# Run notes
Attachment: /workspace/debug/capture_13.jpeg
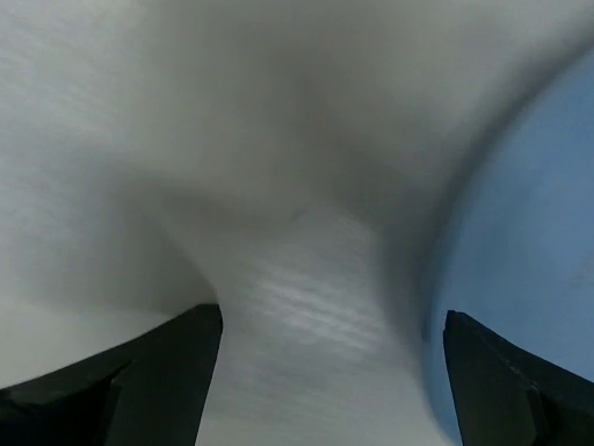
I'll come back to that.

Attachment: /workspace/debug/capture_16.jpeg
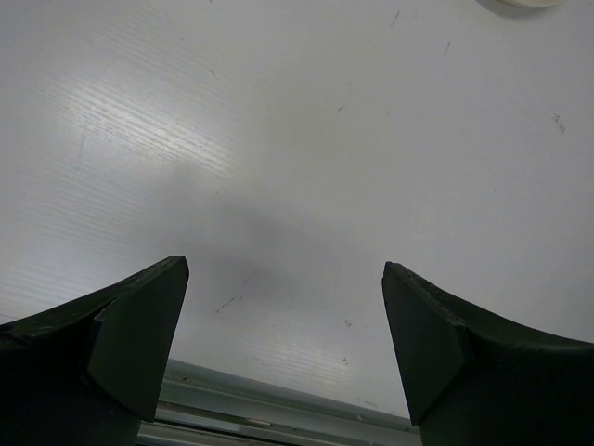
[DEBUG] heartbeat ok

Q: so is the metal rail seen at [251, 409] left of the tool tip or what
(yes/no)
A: Yes
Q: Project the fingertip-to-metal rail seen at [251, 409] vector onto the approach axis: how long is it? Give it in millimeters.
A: 7 mm
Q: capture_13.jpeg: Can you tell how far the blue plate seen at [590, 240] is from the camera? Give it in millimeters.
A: 177 mm
